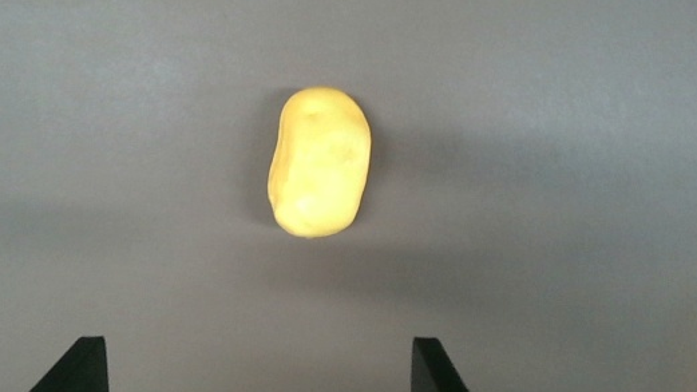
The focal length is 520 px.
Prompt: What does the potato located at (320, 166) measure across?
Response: About 53 millimeters

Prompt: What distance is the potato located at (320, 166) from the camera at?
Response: About 287 millimeters

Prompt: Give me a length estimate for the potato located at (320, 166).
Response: About 87 millimeters

